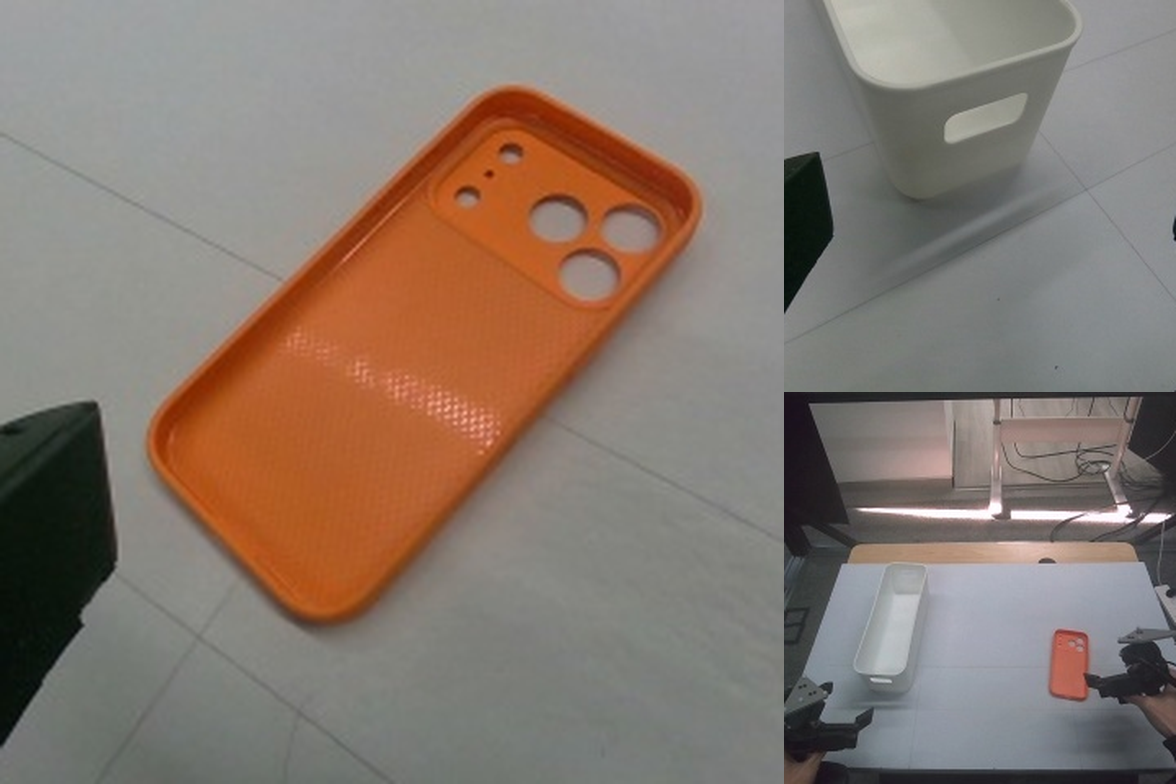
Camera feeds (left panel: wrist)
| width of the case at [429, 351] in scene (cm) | 8 |
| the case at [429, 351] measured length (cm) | 16 |
